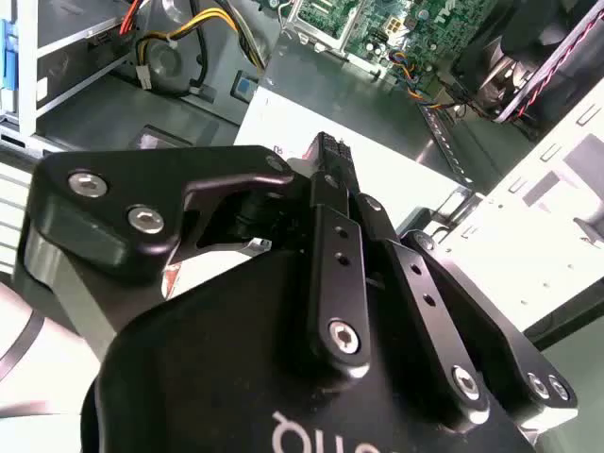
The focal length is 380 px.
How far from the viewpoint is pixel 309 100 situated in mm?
209

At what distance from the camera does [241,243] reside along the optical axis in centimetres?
12.4

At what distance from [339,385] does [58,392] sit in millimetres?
438

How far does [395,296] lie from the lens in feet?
0.313

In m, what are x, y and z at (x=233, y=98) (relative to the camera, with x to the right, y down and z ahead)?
(-0.061, -0.117, 0.346)

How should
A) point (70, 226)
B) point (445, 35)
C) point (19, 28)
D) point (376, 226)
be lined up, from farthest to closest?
1. point (445, 35)
2. point (19, 28)
3. point (376, 226)
4. point (70, 226)

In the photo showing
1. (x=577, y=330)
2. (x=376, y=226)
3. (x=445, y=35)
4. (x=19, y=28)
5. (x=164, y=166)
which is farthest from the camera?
(x=577, y=330)

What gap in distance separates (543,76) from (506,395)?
15.5cm

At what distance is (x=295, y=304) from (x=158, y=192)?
0.130ft

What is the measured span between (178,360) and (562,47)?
0.667 ft

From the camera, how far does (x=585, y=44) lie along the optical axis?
170 mm

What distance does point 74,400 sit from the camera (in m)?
0.387

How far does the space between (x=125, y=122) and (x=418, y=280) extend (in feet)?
0.896

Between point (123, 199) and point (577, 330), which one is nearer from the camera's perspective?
point (123, 199)

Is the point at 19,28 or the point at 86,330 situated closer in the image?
the point at 86,330

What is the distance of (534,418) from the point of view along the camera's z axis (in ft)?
0.282

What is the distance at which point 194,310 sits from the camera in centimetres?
6.8

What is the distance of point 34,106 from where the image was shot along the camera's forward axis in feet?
0.664

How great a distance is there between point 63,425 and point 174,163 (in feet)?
1.391

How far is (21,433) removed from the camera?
390mm

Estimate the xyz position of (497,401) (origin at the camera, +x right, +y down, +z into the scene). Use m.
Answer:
(0.049, 0.044, 0.091)

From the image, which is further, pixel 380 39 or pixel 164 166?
pixel 380 39

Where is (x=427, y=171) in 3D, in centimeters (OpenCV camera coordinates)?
(7.3, -3.1, 21.6)
